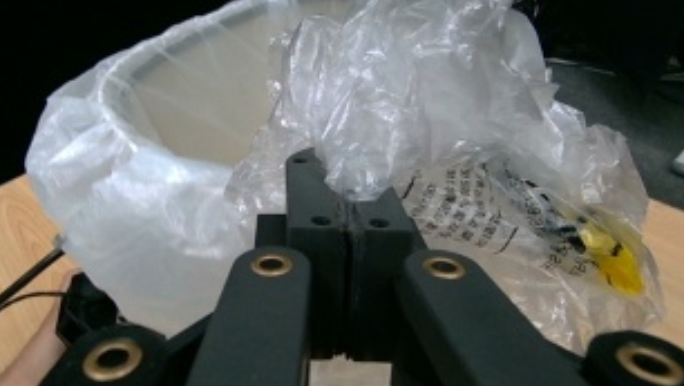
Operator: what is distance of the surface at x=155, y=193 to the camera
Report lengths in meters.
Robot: 0.162 m
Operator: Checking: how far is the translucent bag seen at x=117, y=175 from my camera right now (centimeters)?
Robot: 16.6 cm
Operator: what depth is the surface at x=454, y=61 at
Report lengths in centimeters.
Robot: 12.4 cm
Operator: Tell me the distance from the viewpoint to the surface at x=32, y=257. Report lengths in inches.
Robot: 18.8 in
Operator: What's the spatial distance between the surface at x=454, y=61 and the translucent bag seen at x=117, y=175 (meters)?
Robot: 0.119 m
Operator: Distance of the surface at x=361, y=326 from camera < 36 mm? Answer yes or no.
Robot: No
